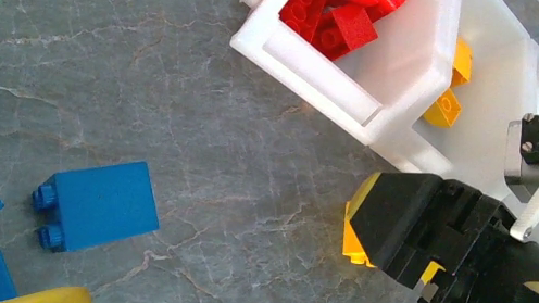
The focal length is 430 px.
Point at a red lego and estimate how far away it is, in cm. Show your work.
Location: (345, 30)
Opposite edges: (330, 10), (351, 50)
Size in pixels = √((351 - 330)² + (50 - 10)²) = 45 px
Real size ≈ 3.1 cm
Depth = focal length × real size / size in pixels = 430 × 3.1 / 45 = 29.6 cm
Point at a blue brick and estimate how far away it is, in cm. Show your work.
Location: (96, 206)
Opposite edges: (87, 170), (101, 244)
Size in pixels = √((101 - 87)² + (244 - 170)²) = 75 px
Real size ≈ 3.1 cm
Depth = focal length × real size / size in pixels = 430 × 3.1 / 75 = 17.8 cm
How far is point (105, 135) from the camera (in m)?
0.22
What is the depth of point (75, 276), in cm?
19.3
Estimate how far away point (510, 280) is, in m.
0.20
